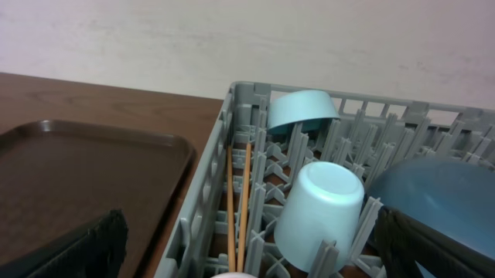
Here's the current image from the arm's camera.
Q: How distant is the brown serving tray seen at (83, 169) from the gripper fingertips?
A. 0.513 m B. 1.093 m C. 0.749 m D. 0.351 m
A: D
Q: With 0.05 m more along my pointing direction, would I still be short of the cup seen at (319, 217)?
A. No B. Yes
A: B
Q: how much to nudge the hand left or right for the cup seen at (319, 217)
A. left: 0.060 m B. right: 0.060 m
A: B
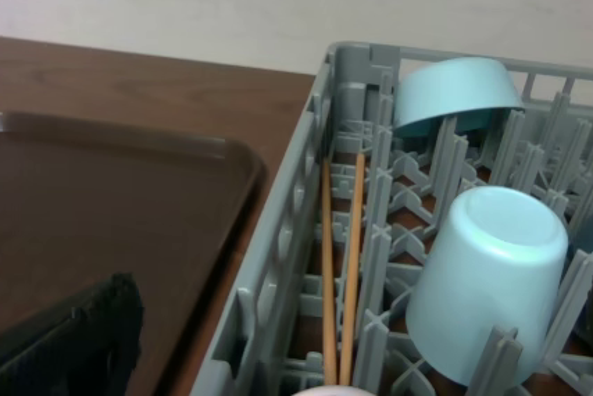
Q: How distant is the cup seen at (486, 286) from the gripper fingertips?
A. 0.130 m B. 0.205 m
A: A
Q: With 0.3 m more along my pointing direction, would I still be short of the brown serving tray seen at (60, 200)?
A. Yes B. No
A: B
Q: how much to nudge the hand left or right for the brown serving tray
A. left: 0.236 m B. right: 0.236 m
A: A
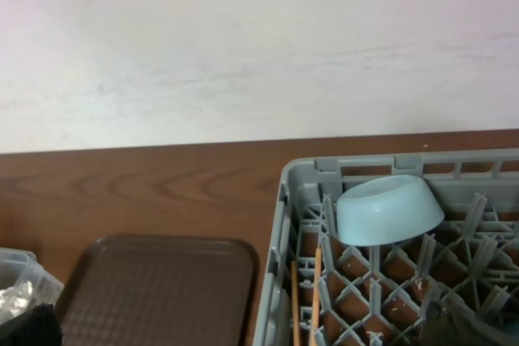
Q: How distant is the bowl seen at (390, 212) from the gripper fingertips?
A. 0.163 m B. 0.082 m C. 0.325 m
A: C
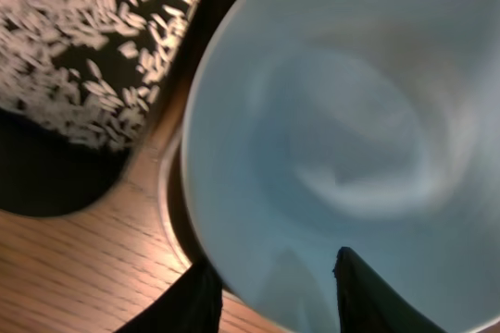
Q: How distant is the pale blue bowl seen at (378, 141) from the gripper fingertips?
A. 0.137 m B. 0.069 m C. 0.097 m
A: B
